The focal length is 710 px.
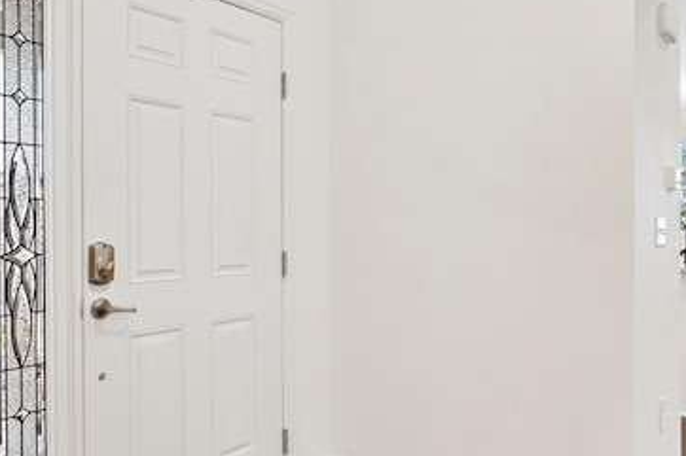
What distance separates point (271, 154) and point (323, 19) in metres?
0.74

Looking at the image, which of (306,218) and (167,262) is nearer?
(167,262)

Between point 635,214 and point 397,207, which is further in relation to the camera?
point 397,207

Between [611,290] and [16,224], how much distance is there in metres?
1.99

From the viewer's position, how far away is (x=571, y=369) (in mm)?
2660

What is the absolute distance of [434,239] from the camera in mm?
3021

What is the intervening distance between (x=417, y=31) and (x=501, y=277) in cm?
111

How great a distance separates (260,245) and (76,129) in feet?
2.97

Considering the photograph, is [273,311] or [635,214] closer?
[635,214]

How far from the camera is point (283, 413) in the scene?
307 centimetres

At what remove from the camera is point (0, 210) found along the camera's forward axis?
214cm

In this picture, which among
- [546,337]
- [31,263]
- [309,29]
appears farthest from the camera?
[309,29]

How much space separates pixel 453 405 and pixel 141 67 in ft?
5.89

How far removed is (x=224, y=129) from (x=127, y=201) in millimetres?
515

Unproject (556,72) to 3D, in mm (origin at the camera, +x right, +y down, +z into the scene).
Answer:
(817, -595, 2671)

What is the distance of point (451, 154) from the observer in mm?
2964

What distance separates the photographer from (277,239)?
3.05 meters

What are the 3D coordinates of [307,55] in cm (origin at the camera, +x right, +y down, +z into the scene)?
(-15, -77, 321)

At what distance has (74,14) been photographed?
2299mm

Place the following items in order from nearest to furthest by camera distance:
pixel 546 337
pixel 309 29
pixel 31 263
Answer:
pixel 31 263, pixel 546 337, pixel 309 29

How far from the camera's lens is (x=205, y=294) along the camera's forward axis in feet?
8.96

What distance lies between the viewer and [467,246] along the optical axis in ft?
9.61

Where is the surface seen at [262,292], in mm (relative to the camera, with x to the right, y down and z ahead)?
(-326, 265, 2975)
